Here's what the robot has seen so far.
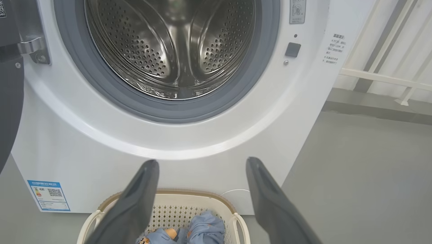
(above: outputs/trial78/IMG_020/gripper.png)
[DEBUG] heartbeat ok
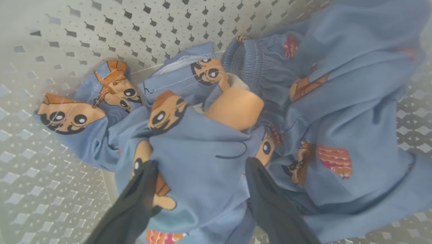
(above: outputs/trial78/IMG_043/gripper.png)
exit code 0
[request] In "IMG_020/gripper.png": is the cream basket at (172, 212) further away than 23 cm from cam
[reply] Yes
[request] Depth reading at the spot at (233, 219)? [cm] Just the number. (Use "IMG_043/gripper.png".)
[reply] 12
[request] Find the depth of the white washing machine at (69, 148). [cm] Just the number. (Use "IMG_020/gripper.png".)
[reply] 40
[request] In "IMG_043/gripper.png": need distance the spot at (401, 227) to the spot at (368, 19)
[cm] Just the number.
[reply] 14
